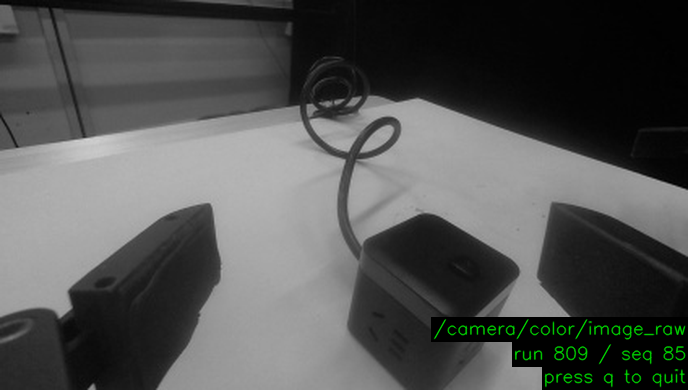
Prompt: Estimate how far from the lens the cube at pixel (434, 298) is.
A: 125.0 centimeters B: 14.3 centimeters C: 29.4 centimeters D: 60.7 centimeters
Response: B

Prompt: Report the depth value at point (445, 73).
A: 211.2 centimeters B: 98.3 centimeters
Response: B

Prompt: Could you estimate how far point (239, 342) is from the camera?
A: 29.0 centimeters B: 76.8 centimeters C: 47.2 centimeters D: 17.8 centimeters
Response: D

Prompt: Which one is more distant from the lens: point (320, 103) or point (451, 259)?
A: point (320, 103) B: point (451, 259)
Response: A

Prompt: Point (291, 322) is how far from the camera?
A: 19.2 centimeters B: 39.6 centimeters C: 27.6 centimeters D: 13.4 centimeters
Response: A

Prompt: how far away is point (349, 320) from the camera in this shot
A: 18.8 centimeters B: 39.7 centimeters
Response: A

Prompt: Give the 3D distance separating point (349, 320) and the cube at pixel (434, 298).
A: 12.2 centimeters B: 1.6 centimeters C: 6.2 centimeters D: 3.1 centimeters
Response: C

